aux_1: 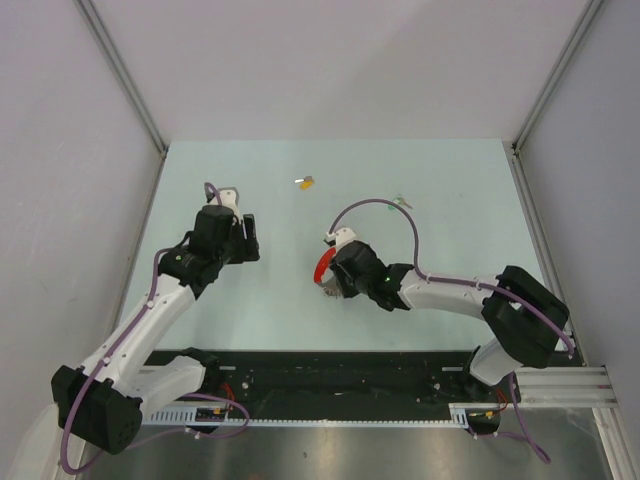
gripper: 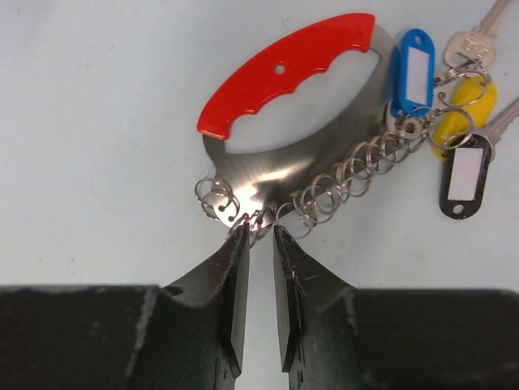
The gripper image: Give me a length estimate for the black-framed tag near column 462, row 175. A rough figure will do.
5 cm

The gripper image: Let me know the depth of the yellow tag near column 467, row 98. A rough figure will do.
18 cm

